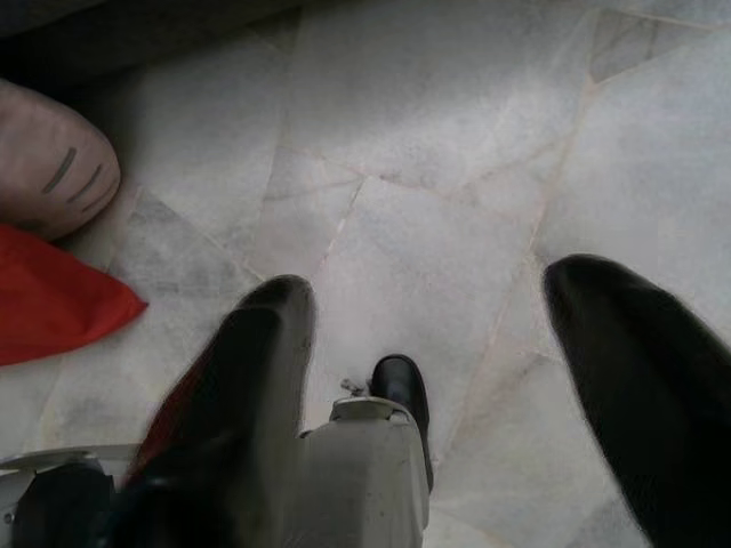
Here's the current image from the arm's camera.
Given the spot at 199,365 and the spot at 240,46, the farther one from the lens is the spot at 240,46.
From the lens, the spot at 465,172 is about 627 millimetres away.
The distance from the spot at 433,231 to the spot at 199,365 is 587 millimetres.
Relative to the camera, the spot at 78,202 sits at a depth of 664 millimetres.
